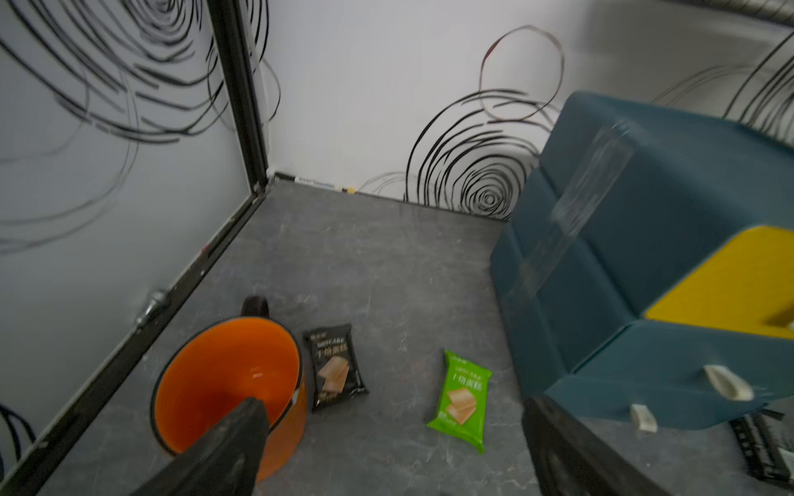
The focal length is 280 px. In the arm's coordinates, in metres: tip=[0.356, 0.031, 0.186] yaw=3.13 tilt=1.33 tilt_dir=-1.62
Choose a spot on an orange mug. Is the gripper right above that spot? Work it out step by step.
Orange mug: pixel (228, 377)
Spot straight below the gripper: below the picture
Offset right in the picture ≈ -0.117 m
Offset up in the picture ≈ 0.070 m
Picture right, in the arm's axes = (cos(yaw), sin(yaw)) = (cos(3.13), sin(3.13)) = (-1.000, 0.012)
Picture up, in the arm's axes = (-sin(yaw), cos(yaw)) = (-0.012, -1.000)
Move = offset right × picture right + offset up × picture up = -0.117 × (-1.000, 0.012) + 0.070 × (-0.012, -1.000) = (0.116, -0.071) m
Goal = tip + move = (0.356, 0.031) + (0.116, -0.071) = (0.472, -0.040) m
Length of the move = √(0.116² + (-0.071)²) = 0.136 m
Lined up (within 0.02 m)? 0.136 ≥ 0.02, so no
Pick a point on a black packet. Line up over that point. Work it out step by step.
Black packet: pixel (334, 365)
Spot straight below the gripper: below the picture
Offset right in the picture ≈ -0.033 m
Offset up in the picture ≈ 0.096 m
Picture right, in the arm's axes = (cos(yaw), sin(yaw)) = (cos(3.13), sin(3.13)) = (-1.000, 0.012)
Picture up, in the arm's axes = (-sin(yaw), cos(yaw)) = (-0.012, -1.000)
Move = offset right × picture right + offset up × picture up = -0.033 × (-1.000, 0.012) + 0.096 × (-0.012, -1.000) = (0.032, -0.096) m
Goal = tip + move = (0.356, 0.031) + (0.032, -0.096) = (0.388, -0.065) m
Length of the move = √(0.032² + (-0.096)²) = 0.101 m
Already lined up (within 0.02 m)? 0.101 ≥ 0.02, so no
